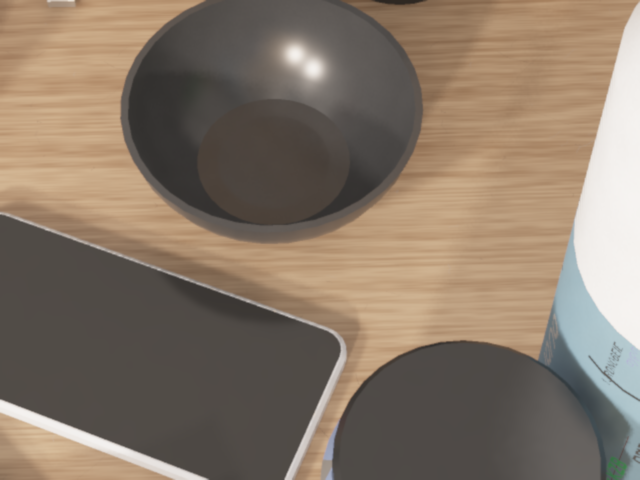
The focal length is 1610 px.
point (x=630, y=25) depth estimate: 39.8 centimetres
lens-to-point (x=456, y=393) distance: 46.7 centimetres
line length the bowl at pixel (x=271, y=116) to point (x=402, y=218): 7.1 centimetres
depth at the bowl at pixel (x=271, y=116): 66.7 centimetres
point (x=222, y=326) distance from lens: 61.1 centimetres
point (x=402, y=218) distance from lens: 64.6 centimetres
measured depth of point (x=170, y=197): 60.0 centimetres
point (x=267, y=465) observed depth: 58.1 centimetres
